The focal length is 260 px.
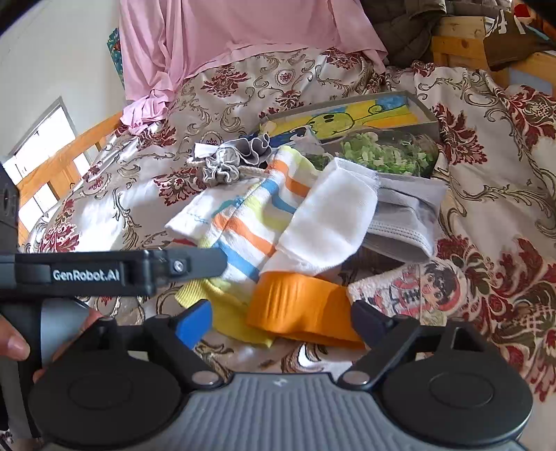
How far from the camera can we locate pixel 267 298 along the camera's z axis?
16.7 centimetres

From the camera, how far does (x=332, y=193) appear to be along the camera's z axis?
7.62 inches

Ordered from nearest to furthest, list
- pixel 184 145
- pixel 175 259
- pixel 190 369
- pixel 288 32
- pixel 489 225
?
pixel 190 369
pixel 175 259
pixel 489 225
pixel 184 145
pixel 288 32

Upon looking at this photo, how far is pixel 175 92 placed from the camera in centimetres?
84.2

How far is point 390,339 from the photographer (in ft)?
0.240

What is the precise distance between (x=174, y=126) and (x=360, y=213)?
2.155 feet

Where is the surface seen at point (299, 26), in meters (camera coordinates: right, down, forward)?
(0.076, -0.899, 0.801)

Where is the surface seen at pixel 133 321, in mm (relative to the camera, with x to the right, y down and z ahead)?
(-140, 77, 207)

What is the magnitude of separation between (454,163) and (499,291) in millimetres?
214

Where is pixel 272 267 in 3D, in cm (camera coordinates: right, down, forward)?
(-0.6, 2.0, 18.6)

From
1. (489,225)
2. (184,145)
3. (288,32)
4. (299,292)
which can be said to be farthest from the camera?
(288,32)

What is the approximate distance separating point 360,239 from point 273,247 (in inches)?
2.83

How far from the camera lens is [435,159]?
0.258m

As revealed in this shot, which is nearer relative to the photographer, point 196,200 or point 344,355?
point 344,355

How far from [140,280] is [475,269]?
24.1cm

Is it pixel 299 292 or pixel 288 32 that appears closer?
pixel 299 292

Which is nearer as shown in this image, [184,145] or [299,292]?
[299,292]

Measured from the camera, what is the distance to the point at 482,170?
0.866ft

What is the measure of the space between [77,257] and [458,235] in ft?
0.913

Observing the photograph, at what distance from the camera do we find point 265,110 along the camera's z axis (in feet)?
1.943

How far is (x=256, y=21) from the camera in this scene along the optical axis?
789 millimetres

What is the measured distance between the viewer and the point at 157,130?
701 mm

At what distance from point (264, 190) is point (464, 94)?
424mm
